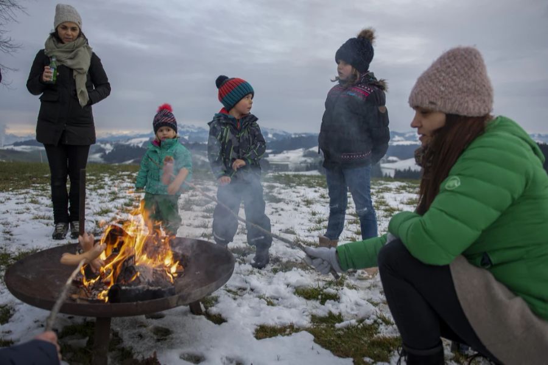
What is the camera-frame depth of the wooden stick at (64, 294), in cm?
183.0
